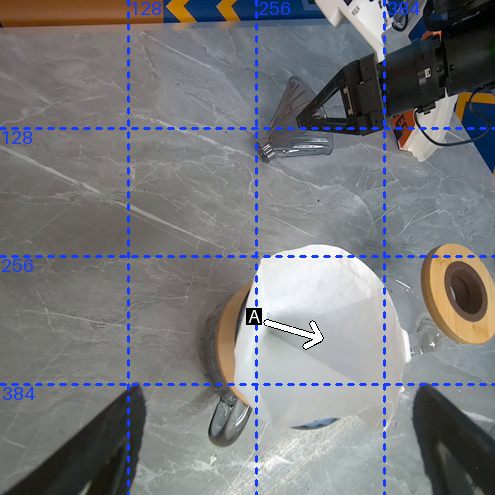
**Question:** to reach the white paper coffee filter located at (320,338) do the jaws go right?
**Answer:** Yes

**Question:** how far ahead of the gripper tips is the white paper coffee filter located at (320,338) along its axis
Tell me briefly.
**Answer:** 0.095 m more.

